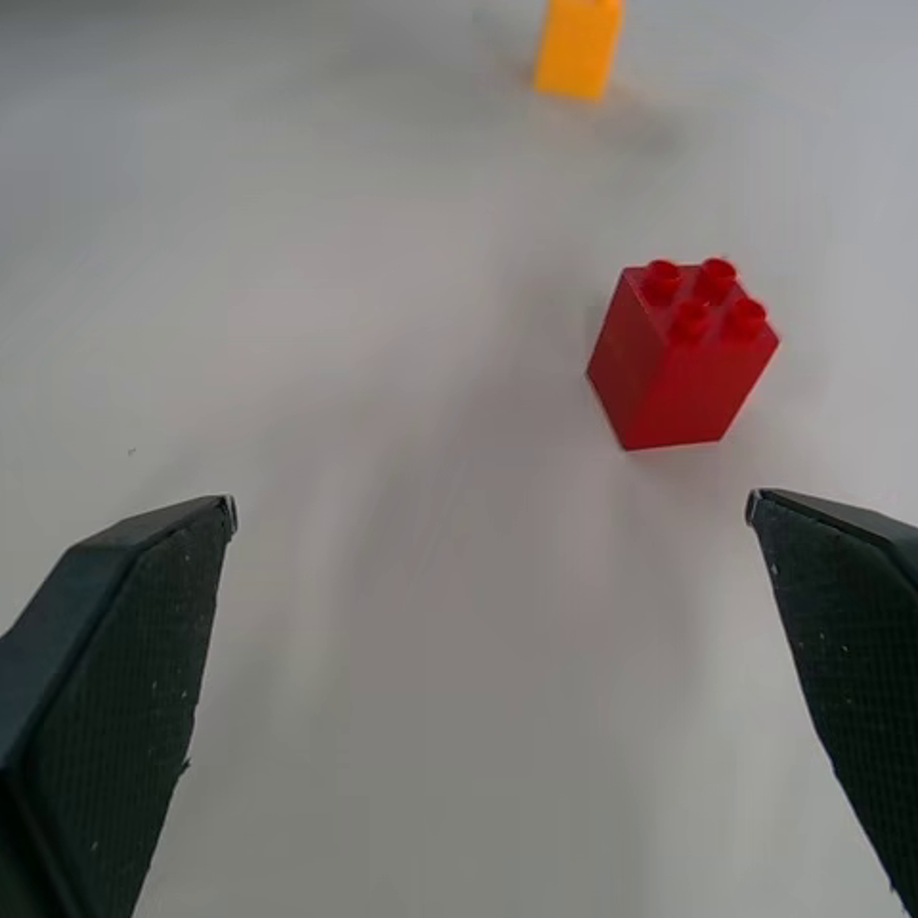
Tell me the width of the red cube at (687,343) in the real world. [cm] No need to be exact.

about 5 cm

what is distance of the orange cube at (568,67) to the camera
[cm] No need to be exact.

about 32 cm

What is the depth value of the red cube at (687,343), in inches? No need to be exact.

about 7 in

